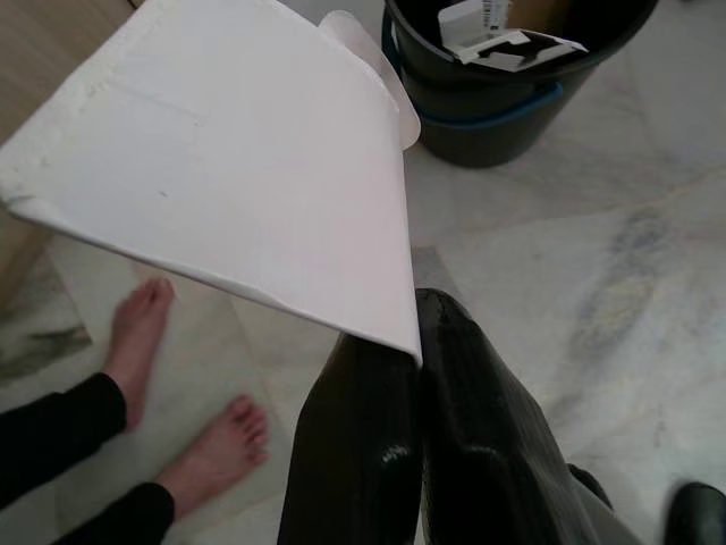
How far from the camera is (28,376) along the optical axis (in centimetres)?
80.0

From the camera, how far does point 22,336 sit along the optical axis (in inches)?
32.06

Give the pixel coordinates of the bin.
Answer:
(482, 105)

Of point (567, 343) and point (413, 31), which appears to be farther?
point (567, 343)

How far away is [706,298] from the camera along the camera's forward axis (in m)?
0.672

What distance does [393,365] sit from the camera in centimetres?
6.3

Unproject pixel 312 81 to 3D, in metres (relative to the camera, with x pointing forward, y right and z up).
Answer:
(0.096, -0.011, 0.040)

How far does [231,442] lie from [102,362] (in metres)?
0.287

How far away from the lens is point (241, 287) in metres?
0.060

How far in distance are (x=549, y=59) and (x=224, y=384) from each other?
62.7 centimetres

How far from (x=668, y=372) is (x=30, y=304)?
1.055 metres

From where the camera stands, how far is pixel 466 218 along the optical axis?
742 mm

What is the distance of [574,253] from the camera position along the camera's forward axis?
27.84 inches

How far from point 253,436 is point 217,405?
0.272 ft

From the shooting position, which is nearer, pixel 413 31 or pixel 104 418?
pixel 413 31

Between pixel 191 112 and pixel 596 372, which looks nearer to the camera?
pixel 191 112

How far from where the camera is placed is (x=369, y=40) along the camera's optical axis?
0.126m

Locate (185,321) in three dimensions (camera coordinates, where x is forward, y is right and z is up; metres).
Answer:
(0.762, -0.295, -0.088)
